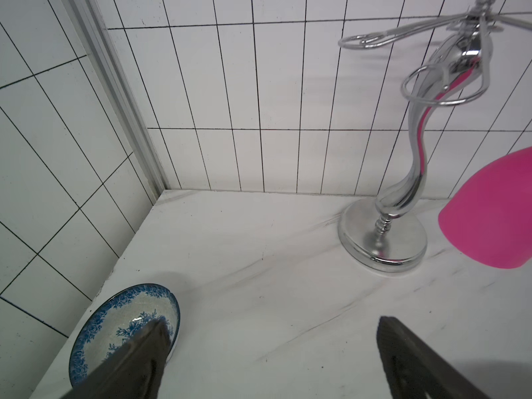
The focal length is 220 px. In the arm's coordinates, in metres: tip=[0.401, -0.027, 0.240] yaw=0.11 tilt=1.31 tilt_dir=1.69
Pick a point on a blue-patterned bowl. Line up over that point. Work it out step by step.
Blue-patterned bowl: at (108, 325)
Spot straight below the gripper: below the picture
Error right in the picture ≈ -0.220 m
Error up in the picture ≈ 0.086 m
Picture right, in the arm's axes = (cos(yaw), sin(yaw)) = (cos(0.11), sin(0.11)) = (0.994, 0.110)
Picture up, in the arm's axes = (-sin(yaw), cos(yaw)) = (-0.110, 0.994)
Move = error right * picture right + error up * picture up = -0.220 * (0.994, 0.110) + 0.086 * (-0.110, 0.994) = (-0.228, 0.061) m
Goal = tip + move = (0.401, -0.027) + (-0.228, 0.061) = (0.173, 0.034) m
Distance to move = sqrt((-0.228)^2 + 0.061^2) = 0.236 m
Already lined up (within 0.02 m)? 0.236 >= 0.02, so no
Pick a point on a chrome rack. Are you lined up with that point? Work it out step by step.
Chrome rack: at (382, 242)
Spot straight below the gripper: below the picture
Error right in the picture ≈ 0.194 m
Error up in the picture ≈ 0.196 m
Picture right, in the arm's axes = (cos(yaw), sin(yaw)) = (cos(0.11), sin(0.11)) = (0.994, 0.110)
Picture up, in the arm's axes = (-sin(yaw), cos(yaw)) = (-0.110, 0.994)
Move = error right * picture right + error up * picture up = 0.194 * (0.994, 0.110) + 0.196 * (-0.110, 0.994) = (0.171, 0.216) m
Goal = tip + move = (0.401, -0.027) + (0.171, 0.216) = (0.572, 0.189) m
Distance to move = sqrt(0.171^2 + 0.216^2) = 0.275 m
Lined up (within 0.02 m)? 0.275 >= 0.02, so no
